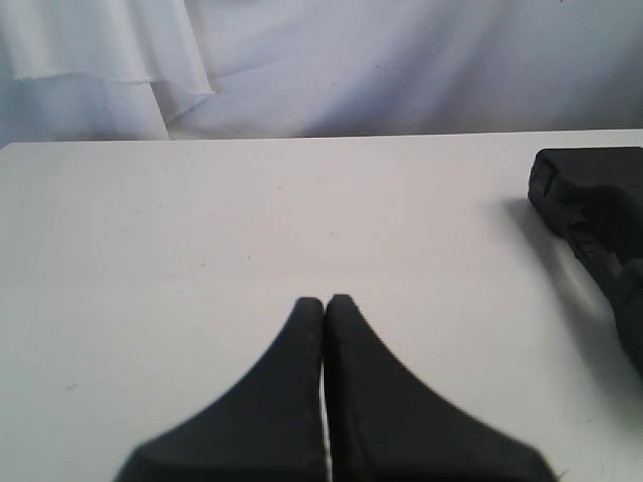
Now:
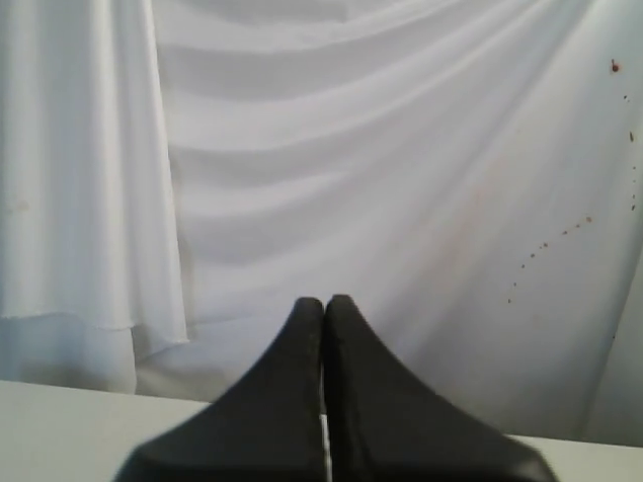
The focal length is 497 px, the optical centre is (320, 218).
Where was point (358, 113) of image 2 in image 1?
out of view
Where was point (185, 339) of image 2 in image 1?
[209, 91]
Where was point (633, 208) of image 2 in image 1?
out of view
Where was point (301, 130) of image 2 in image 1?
out of view
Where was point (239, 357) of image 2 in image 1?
[269, 107]
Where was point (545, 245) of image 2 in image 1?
out of view
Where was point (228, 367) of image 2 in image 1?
[261, 118]
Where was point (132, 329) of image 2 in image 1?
[151, 84]
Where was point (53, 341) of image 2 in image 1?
[76, 106]
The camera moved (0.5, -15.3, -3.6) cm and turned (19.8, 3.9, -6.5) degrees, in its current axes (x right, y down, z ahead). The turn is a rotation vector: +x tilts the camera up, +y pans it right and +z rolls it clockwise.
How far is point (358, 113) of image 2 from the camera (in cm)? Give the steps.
Match in image 1: out of view, so can't triangulate
Depth ≈ 79.1 cm
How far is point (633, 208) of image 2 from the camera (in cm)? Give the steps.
Match in image 1: out of view, so can't triangulate
Depth ≈ 81.5 cm
